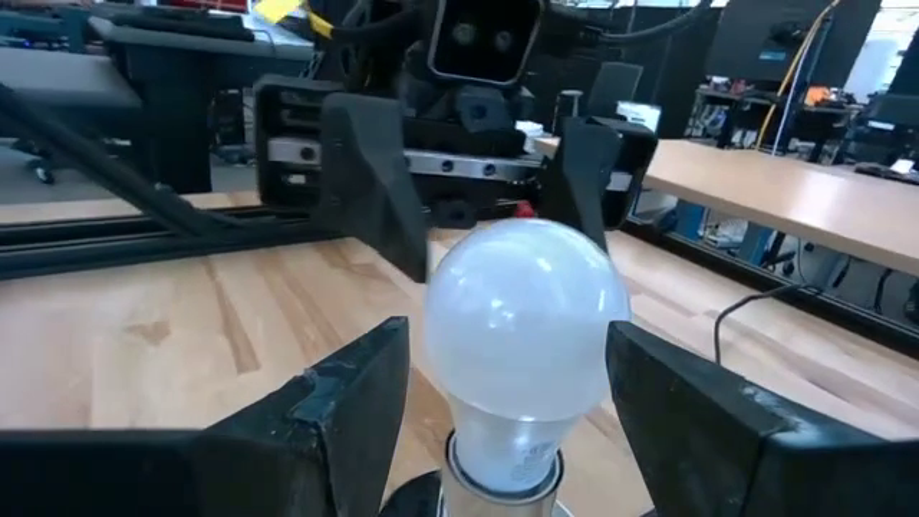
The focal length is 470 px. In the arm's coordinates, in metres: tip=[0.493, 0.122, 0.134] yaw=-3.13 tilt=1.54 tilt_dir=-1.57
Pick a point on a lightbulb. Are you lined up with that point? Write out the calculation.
Lightbulb: at (524, 338)
Spot straight below the gripper: (507, 362)
Error right in the image: about 0.004 m
Error up in the image: about 0.003 m
Image right, in the arm's axes = (cos(yaw), sin(yaw)) = (cos(-3.13), sin(-3.13)) = (-1.000, -0.012)
Image up, in the arm's axes = (-sin(yaw), cos(yaw)) = (0.012, -1.000)
Move = error right * image right + error up * image up = 0.004 * (-1.000, -0.012) + 0.003 * (0.012, -1.000) = (-0.004, -0.003) m
Goal = tip + move = (0.493, 0.122) + (-0.004, -0.003) = (0.489, 0.119) m
Distance to move = sqrt((-0.004)^2 + (-0.003)^2) = 0.005 m
Lined up (within 0.02 m)? 0.005 < 0.02, so yes
